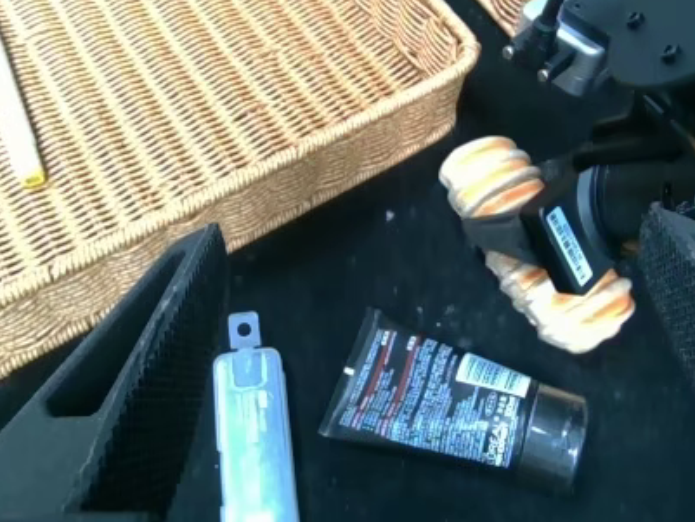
From this vantage point, how far off is the spot at pixel (584, 160)?
(A) 17 centimeters
(B) 25 centimeters
B
Estimate, in the real 3D scene, the distance from the spot at pixel (312, 82) to the spot at pixel (584, 160).
(A) 21 centimeters
(B) 15 centimeters
A
Tell me the distance from the viewpoint to the spot at pixel (484, 215).
(A) 60 centimeters
(B) 32 centimeters
B
What's the z-distance of the spot at pixel (312, 82) from the camera?
(A) 40 centimeters
(B) 25 centimeters
A
Camera distance of the spot at pixel (184, 82)?
(A) 65 centimeters
(B) 39 centimeters
B
How much distance separates the camera from the spot at pixel (437, 130)?
(A) 60 centimeters
(B) 38 centimeters
B
